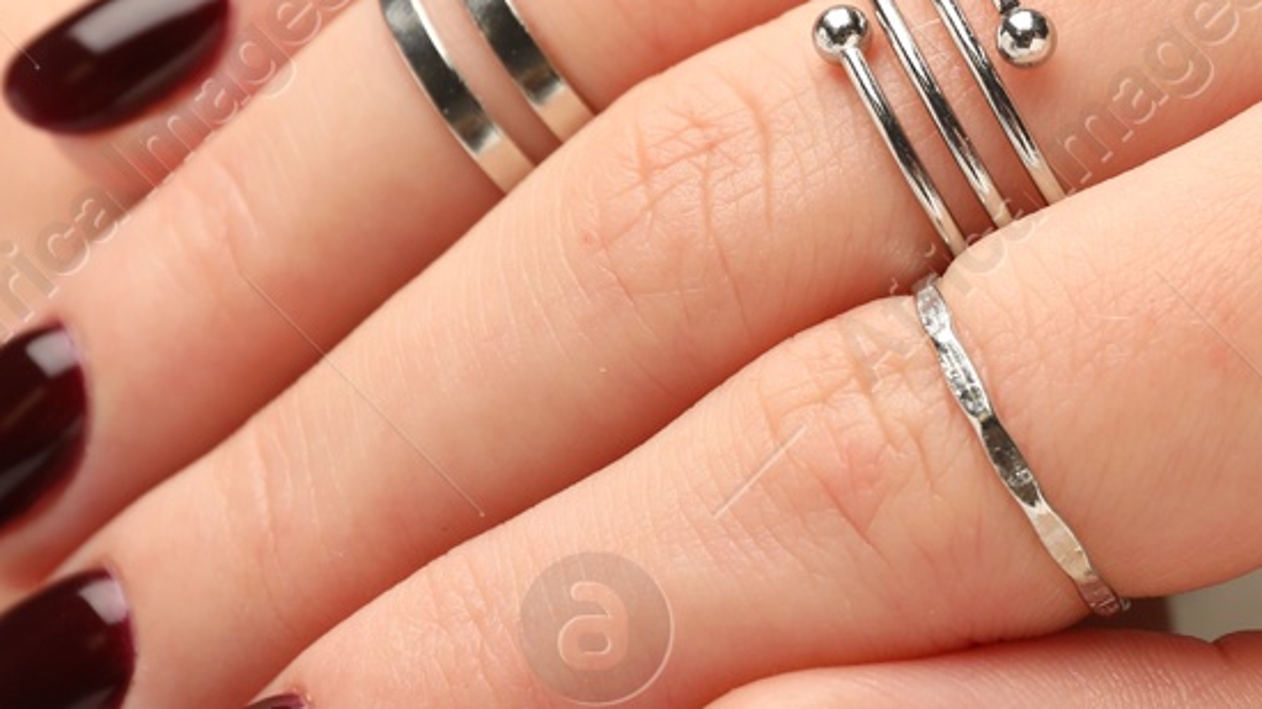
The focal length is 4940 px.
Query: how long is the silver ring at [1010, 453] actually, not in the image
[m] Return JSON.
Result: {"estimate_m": 0.019}
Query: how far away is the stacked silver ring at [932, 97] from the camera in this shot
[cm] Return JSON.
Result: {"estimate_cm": 25.1}
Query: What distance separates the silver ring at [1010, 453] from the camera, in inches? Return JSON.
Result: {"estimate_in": 9.6}
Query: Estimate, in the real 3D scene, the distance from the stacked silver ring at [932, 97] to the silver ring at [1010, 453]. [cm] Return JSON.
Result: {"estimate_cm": 2.0}
